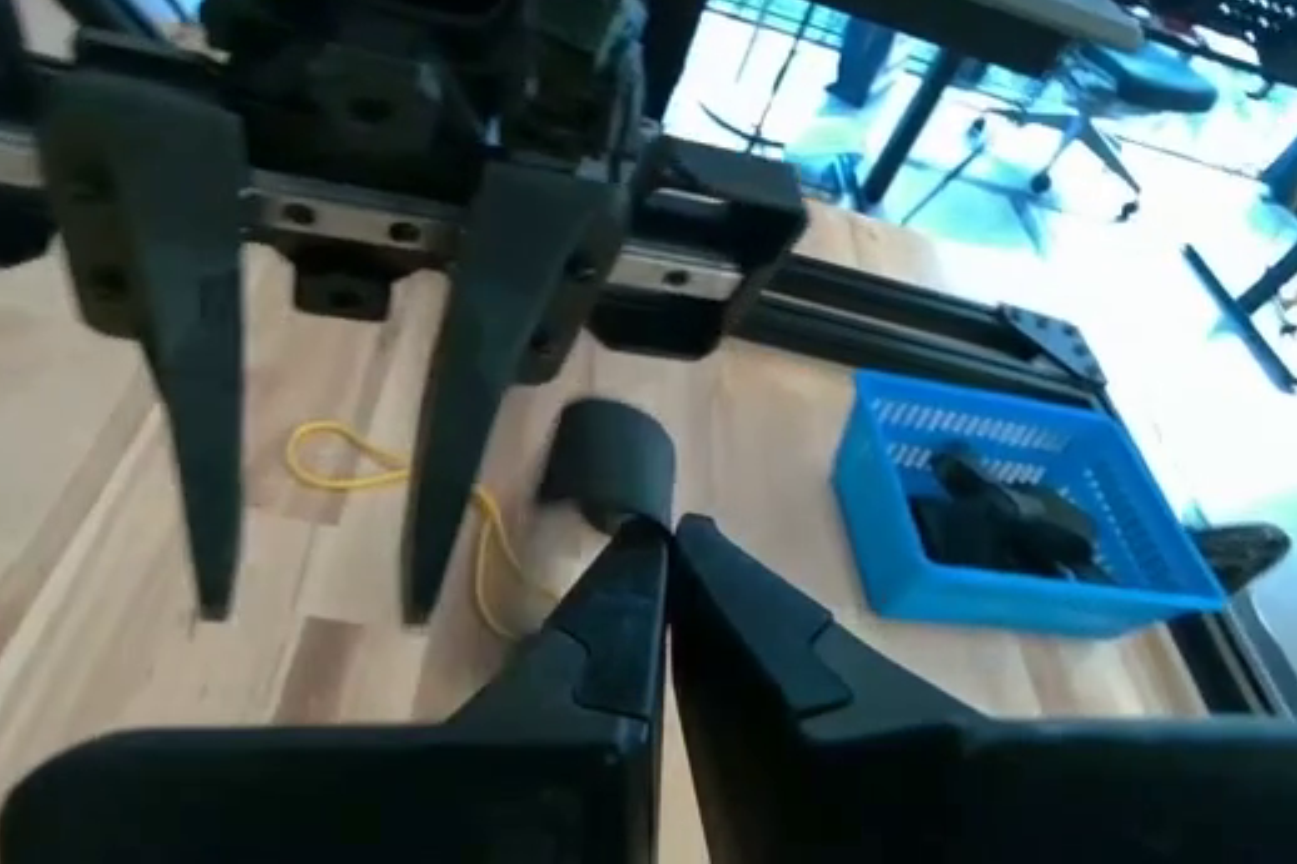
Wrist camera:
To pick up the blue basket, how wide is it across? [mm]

158 mm

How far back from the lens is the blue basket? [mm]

426 mm

